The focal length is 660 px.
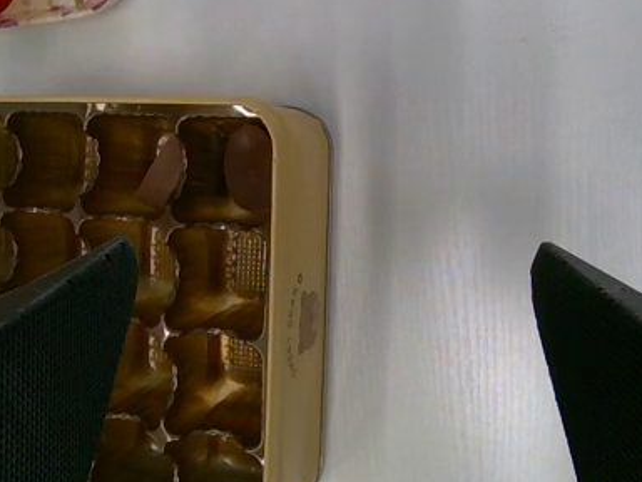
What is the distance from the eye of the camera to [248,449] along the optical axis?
0.852 feet

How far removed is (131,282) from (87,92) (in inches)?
8.34

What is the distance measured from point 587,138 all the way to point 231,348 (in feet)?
0.577

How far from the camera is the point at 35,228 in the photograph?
299 millimetres

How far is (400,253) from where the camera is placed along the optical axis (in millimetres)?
282

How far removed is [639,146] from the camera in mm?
243

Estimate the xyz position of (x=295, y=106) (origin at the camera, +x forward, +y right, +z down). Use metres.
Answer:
(0.291, -0.012, -0.061)

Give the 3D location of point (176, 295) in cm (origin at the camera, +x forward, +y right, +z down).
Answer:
(27.1, -5.8, 2.2)

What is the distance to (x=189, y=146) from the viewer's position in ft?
0.859

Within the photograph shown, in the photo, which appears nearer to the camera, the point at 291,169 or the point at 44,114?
the point at 291,169

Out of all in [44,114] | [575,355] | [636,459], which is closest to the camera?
[636,459]

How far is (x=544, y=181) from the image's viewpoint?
25.8cm

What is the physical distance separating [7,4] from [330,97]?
18.8cm

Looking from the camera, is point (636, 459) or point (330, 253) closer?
point (636, 459)

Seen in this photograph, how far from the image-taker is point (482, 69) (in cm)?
26.0

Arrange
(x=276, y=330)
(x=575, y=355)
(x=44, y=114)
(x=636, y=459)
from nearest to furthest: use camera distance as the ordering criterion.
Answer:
(x=636, y=459) → (x=575, y=355) → (x=276, y=330) → (x=44, y=114)

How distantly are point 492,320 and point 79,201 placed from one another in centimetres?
17.7

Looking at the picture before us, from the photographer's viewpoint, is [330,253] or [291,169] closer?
[291,169]

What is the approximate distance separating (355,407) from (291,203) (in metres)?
0.104

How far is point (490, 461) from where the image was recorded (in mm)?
280

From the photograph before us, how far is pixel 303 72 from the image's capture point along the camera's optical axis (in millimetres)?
288

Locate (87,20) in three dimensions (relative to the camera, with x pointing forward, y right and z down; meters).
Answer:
(0.325, -0.118, -0.111)

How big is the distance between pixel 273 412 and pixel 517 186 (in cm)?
12.9
